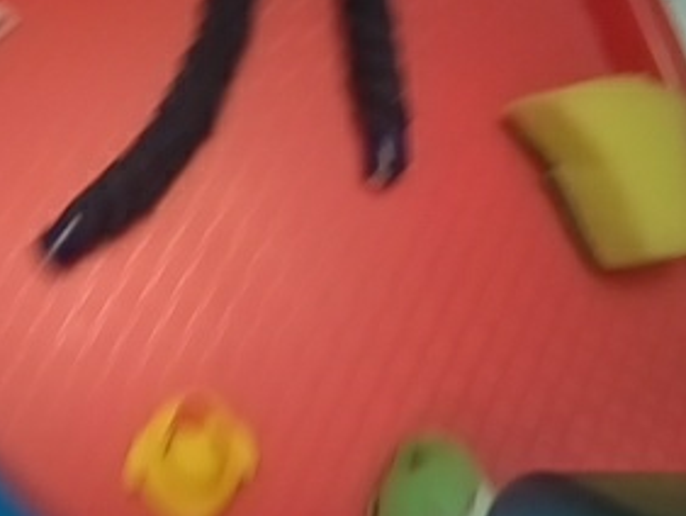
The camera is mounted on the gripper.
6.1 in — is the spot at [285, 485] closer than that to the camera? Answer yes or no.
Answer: no
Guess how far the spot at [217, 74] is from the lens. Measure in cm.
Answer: 24.9 cm
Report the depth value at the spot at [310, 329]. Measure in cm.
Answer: 24.6 cm
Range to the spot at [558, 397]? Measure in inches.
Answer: 10.2 in
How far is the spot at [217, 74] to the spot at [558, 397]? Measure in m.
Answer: 0.143 m
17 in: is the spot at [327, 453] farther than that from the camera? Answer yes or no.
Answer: no
